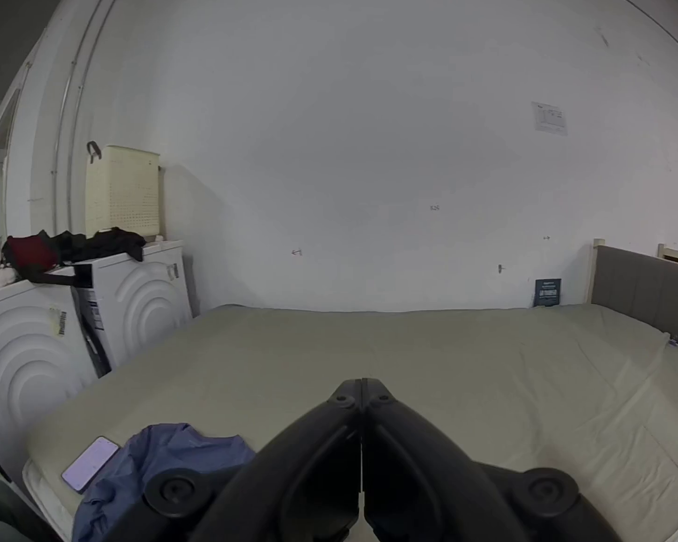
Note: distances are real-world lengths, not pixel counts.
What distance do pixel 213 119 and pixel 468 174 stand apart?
4.342 feet

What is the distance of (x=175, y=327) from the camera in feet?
3.671

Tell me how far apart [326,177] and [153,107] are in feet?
4.174

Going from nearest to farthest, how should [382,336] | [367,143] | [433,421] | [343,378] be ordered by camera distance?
[433,421] → [343,378] → [382,336] → [367,143]

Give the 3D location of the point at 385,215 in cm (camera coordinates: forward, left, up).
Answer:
(115.9, -20.7, 25.0)

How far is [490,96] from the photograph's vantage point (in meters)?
0.964

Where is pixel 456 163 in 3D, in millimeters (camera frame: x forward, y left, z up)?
(1064, -527, 494)

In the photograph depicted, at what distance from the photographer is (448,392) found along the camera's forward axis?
0.572 m

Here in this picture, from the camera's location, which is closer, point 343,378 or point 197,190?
point 343,378

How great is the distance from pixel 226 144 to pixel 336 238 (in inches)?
29.87

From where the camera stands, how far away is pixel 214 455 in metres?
0.398

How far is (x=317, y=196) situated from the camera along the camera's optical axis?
3.891ft

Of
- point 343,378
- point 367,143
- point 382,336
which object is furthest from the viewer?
point 367,143

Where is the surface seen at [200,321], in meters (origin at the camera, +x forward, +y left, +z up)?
(1.069, 0.615, -0.222)

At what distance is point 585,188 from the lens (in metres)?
0.958

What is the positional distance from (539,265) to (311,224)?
1.159 m

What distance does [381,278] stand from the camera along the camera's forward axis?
1216 mm

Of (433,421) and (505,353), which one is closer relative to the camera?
(433,421)

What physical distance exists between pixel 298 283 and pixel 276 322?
0.273 m

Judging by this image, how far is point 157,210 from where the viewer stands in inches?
48.31

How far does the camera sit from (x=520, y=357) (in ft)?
2.165

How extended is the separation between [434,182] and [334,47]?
2.819 ft

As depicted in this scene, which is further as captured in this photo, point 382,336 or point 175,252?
point 175,252
